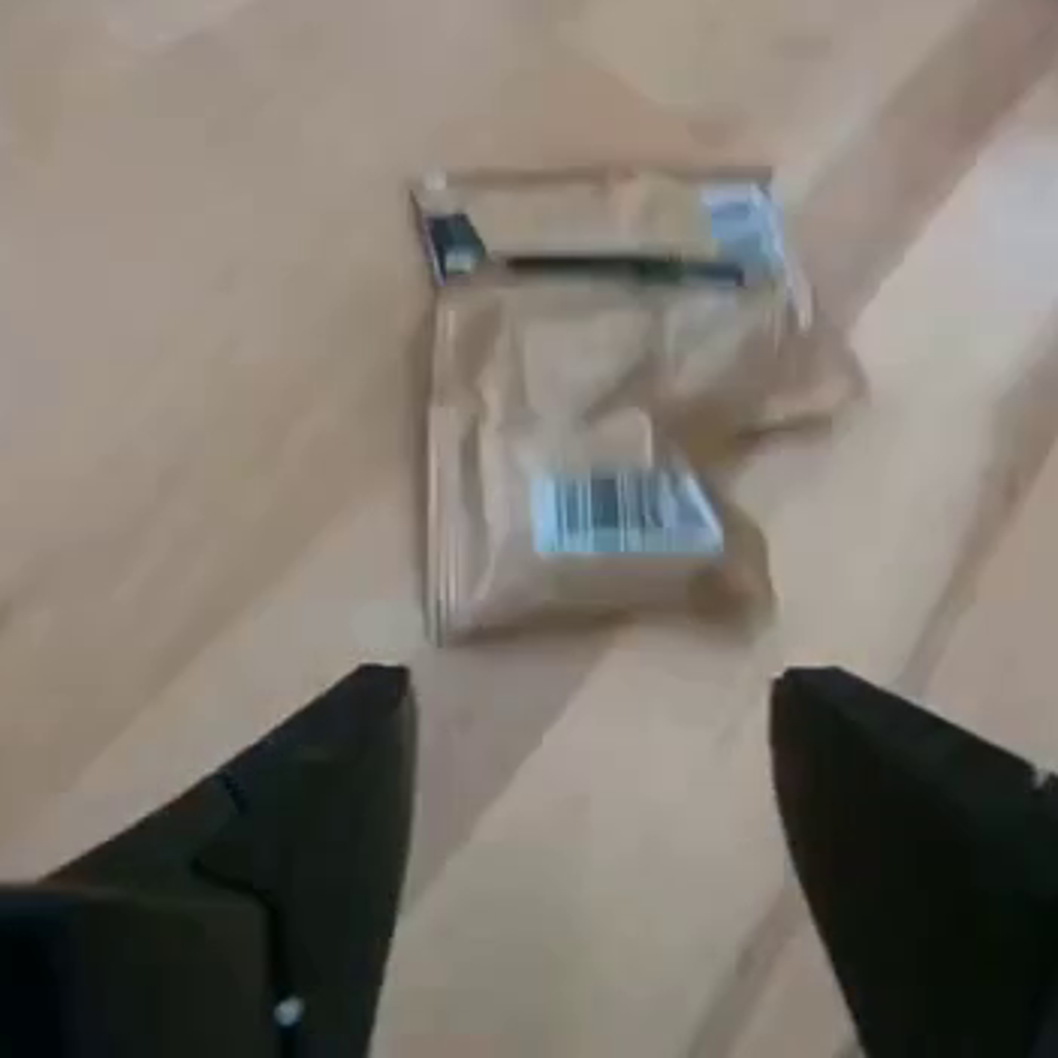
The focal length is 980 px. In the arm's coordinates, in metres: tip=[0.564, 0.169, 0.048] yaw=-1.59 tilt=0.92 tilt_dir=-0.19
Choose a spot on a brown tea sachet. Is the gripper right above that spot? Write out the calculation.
Brown tea sachet: pixel (631, 345)
Where the gripper would land: (523, 769)
Gap right in the picture ≈ 0.019 m
Gap up in the picture ≈ 0.075 m
Picture right, in the arm's axes = (cos(yaw), sin(yaw)) = (cos(-1.59), sin(-1.59)) = (-0.019, -1.000)
Picture up, in the arm's axes = (-sin(yaw), cos(yaw)) = (1.000, -0.019)
Move = gap right × picture right + gap up × picture up = 0.019 × (-0.019, -1.000) + 0.075 × (1.000, -0.019) = (0.075, -0.020) m
Target = tip + move = (0.564, 0.169) + (0.075, -0.020) = (0.639, 0.149) m
Distance to move = √(0.075² + (-0.020)²) = 0.078 m
Lined up (within 0.02 m)? 0.078 ≥ 0.02, so no
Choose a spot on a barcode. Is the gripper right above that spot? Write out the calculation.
Barcode: pixel (604, 510)
Where the gripper would land: (523, 769)
Gap right in the picture ≈ 0.011 m
Gap up in the picture ≈ 0.038 m
Picture right, in the arm's axes = (cos(yaw), sin(yaw)) = (cos(-1.59), sin(-1.59)) = (-0.019, -1.000)
Picture up, in the arm's axes = (-sin(yaw), cos(yaw)) = (1.000, -0.019)
Move = gap right × picture right + gap up × picture up = 0.011 × (-0.019, -1.000) + 0.038 × (1.000, -0.019) = (0.038, -0.012) m
Target = tip + move = (0.564, 0.169) + (0.038, -0.012) = (0.602, 0.157) m
Distance to move = √(0.038² + (-0.012)²) = 0.040 m
Lined up (within 0.02 m)? 0.040 ≥ 0.02, so no
